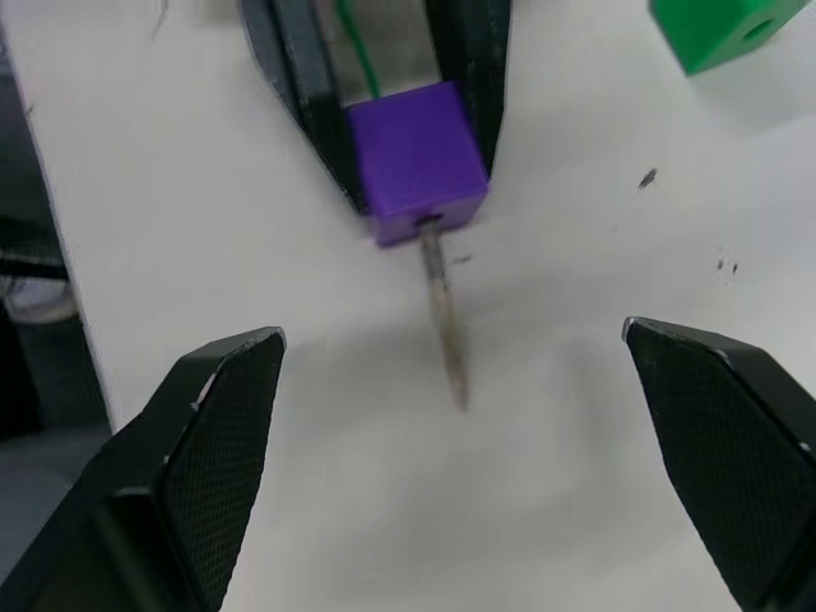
The estimated width of the small purple plastic block at (x=421, y=165) is 3 centimetres.
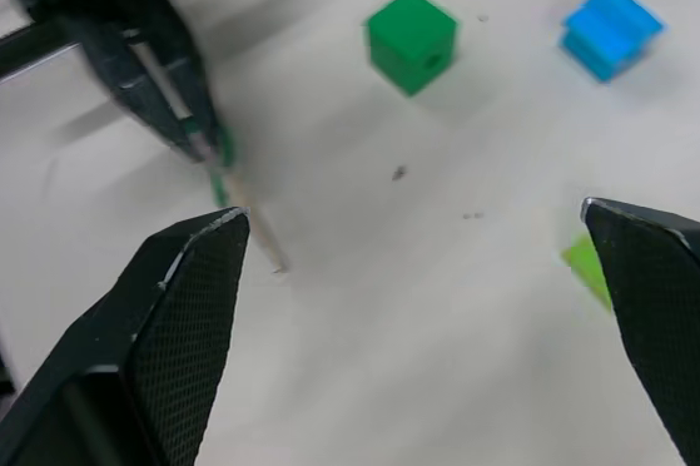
The estimated width of the lime green block at (x=411, y=36) is 4 centimetres.
